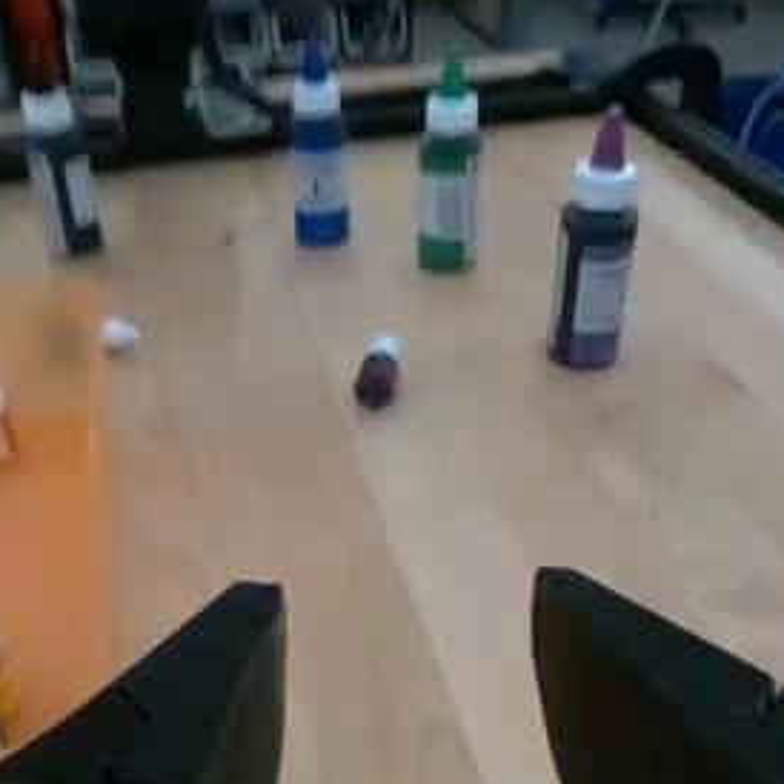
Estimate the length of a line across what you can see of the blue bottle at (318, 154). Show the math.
Physical size ≈ 11.2 cm
Endpoints: (315, 44), (322, 244)
Apparent size = √((322 - 315)² + (244 - 44)²) = 200 px
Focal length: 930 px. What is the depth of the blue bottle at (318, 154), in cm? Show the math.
Distance = focal length · physical size / apparent size = 930 · 11.2 / 200 = 52.1 cm
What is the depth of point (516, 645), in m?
0.309
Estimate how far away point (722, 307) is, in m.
0.486
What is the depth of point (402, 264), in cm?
54.2
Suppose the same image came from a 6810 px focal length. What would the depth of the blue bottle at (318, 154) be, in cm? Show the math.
Distance = focal length · physical size / apparent size = 6810 · 11.2 / 200 = 381.4 cm
